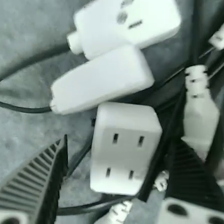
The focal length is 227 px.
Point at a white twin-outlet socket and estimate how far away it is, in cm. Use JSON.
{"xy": [125, 146], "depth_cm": 11.6}
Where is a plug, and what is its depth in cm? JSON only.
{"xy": [200, 113], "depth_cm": 11.5}
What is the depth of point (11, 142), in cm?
17.6
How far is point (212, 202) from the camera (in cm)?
7.9
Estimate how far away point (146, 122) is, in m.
0.11
